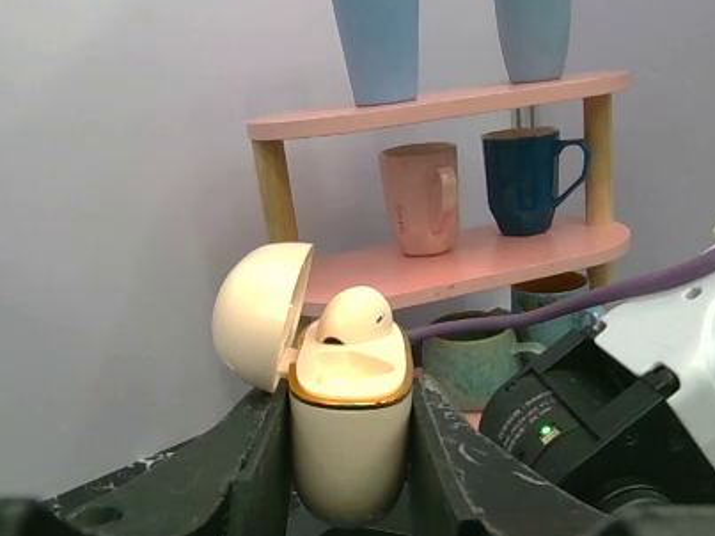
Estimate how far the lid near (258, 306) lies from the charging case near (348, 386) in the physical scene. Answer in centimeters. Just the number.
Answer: 2.2
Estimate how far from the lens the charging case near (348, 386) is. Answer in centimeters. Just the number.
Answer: 11.8
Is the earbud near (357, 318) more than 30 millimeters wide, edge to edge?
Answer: No.
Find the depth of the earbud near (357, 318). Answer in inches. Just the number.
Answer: 5.0
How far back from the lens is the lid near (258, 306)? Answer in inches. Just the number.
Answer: 4.9
